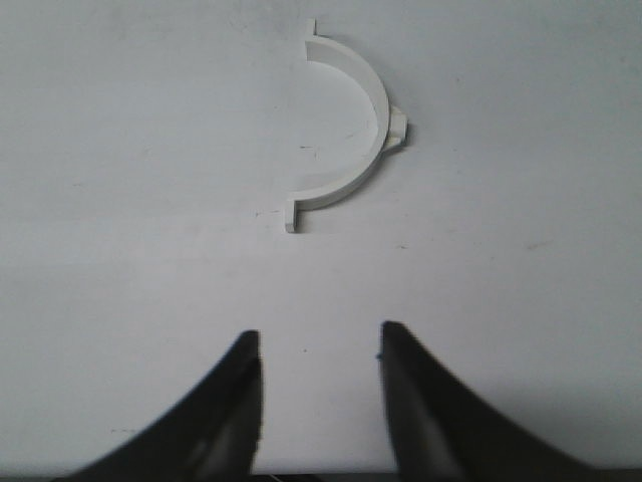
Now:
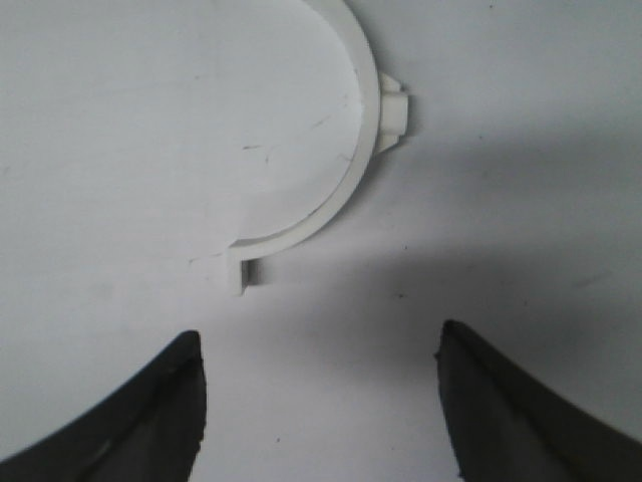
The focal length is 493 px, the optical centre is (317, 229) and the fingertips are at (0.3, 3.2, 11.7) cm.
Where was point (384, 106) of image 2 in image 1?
[391, 120]
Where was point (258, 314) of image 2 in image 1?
[299, 252]
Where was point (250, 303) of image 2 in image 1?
[294, 243]
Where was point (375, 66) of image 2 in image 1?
[388, 101]
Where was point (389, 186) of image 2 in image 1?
[395, 175]
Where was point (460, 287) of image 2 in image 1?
[444, 244]
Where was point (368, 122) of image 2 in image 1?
[380, 133]
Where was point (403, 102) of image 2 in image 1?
[404, 117]
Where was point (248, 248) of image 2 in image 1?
[299, 192]
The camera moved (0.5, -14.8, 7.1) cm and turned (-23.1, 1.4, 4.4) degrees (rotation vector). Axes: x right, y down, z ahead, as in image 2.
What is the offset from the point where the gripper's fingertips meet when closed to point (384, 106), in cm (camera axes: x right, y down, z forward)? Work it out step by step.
Match in image 1: (391, 120)
Lens distortion: small
Corrected for the turn = (391, 120) rotated by (23.1, -1.4, -4.4) degrees = (373, -129)
Disparity in y = -129 - 106 = -235 px
Pixels from centre = -129 - 229 = -358 px
Depth = (focal length * move down - pixels from centre * move ahead) / disparity = (493 * (-14.8) - (-358) * 7.1) / (-235) = (-7296.4 - (-2541.8)) / (-235) = -4754.6 / (-235) = 20.2 cm
Right of the camera = (x - centre x) * depth / focal length = (384 - 317) * 20.2 / 493 = 2.7 cm
Down from the camera = (y - centre y) * depth / focal length = (106 - 229) * 20.2 / 493 = -5.0 cm
From the fingertips = (right, down, depth) - fingertips = (2.7, -5.0, 20.2) - (0.3, 3.2, 11.7) = (2.4, -8.2, 8.5) cm
Would closing now pinch that exact spot? no
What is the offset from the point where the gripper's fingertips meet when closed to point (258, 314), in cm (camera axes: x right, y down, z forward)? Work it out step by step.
Match in image 1: (299, 252)
Lens distortion: small
Corrected for the turn = (299, 252) rotated by (23.1, -1.4, -4.4) degrees = (279, 47)
Disparity in y = 47 - 314 = -267 px
Pixels from centre = 47 - 229 = -182 px
Depth = (focal length * move down - pixels from centre * move ahead) / disparity = (493 * (-14.8) - (-182) * 7.1) / (-267) = (-7296.4 - (-1292.2)) / (-267) = -6004.2 / (-267) = 22.5 cm
Right of the camera = (x - centre x) * depth / focal length = (258 - 317) * 22.5 / 493 = -2.7 cm
Down from the camera = (y - centre y) * depth / focal length = (314 - 229) * 22.5 / 493 = 3.9 cm
From the fingertips = (right, down, depth) - fingertips = (-2.7, 3.9, 22.5) - (0.3, 3.2, 11.7) = (-3.0, 0.7, 10.8) cm
Would closing now pinch that exact spot? no
